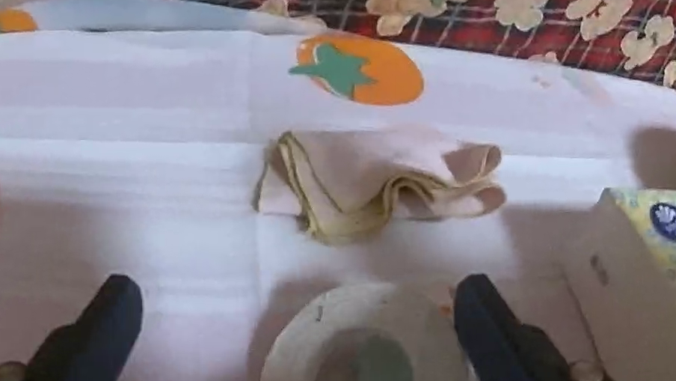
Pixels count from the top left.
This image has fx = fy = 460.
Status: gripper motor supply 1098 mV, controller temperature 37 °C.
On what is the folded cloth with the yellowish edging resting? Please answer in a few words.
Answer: On the white printed fabric.
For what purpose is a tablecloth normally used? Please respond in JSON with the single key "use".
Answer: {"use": "covering and protecting the surface of a table"}
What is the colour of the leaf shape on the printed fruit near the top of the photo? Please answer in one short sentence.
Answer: The leaf shape is green.
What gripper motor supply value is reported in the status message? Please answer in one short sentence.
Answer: The reported gripper motor supply is 1098 mV.
Okay, and how long is the folded pale pink cloth @ (376,191)?
Answer: around 10.7 cm
